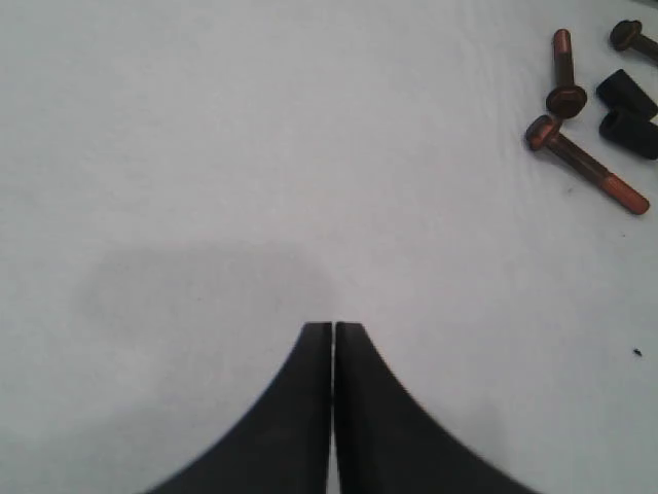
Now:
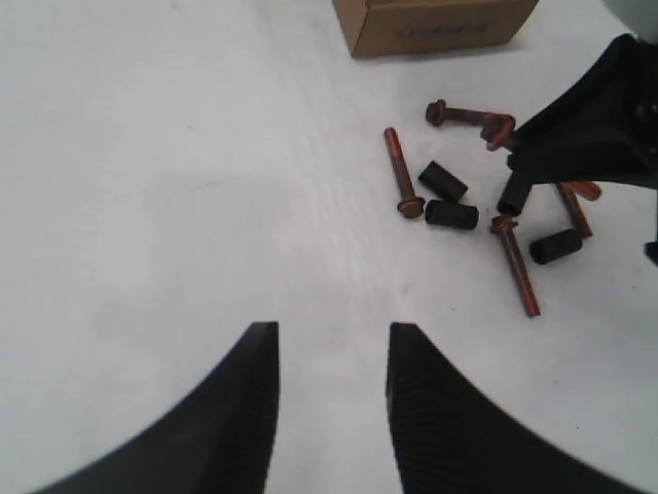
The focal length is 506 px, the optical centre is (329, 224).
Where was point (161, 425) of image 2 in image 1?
on the gripper
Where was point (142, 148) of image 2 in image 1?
out of view
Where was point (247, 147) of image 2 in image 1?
out of view
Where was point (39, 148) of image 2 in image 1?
out of view
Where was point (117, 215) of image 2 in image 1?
out of view
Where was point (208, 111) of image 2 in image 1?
out of view
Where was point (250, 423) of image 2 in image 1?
on the gripper
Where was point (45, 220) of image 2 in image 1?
out of view
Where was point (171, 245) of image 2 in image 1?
out of view
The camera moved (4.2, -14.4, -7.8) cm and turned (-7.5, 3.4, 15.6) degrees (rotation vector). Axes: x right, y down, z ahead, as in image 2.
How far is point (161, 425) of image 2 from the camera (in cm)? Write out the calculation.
In image 1: it moves with the camera, so can't triangulate
Depth ≈ 7.5 cm
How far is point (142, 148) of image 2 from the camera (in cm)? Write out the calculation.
In image 1: out of view, so can't triangulate
Depth ≈ 31.8 cm
